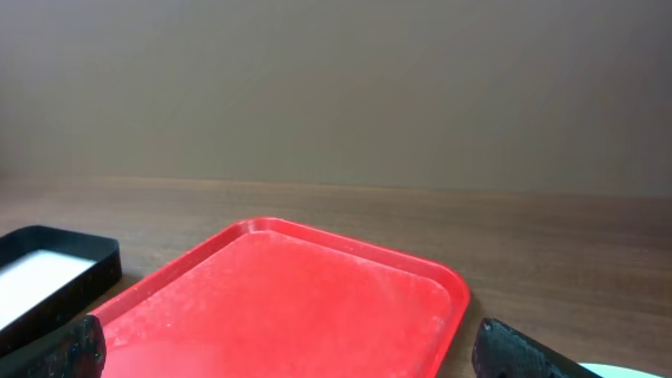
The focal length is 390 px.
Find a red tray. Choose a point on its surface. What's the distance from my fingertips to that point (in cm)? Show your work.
Where the fingertips would meet: at (288, 335), depth ≈ 9.5 cm
Red tray: at (296, 318), depth ≈ 36.3 cm
Forward = object depth - fingertip depth = 36.3 - 9.5 = 26.8 cm
Right of the fingertips ≈ 0.7 cm
Down from the fingertips ≈ 8.2 cm
Straight-line distance = √(forward² + right² + down²) = √(26.8² + 0.7² + 8.2²) = 28.0 cm
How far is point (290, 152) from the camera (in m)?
0.651
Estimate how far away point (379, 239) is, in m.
0.478
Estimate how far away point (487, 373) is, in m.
0.089
